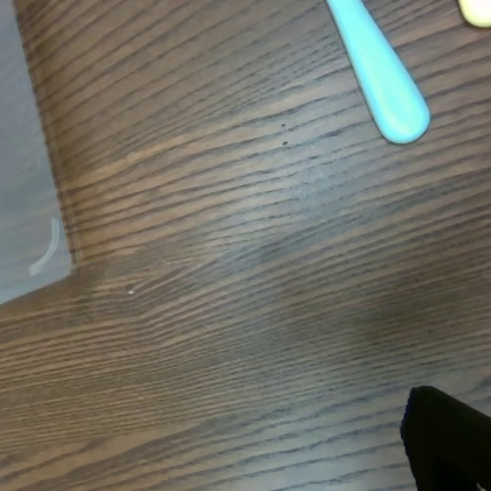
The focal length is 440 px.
the pale blue handle seen at (397, 102) vertical misalignment, end effector frame ... 0.046 m up
sideways move to the pale blue handle seen at (397, 102) ... 0.097 m to the right
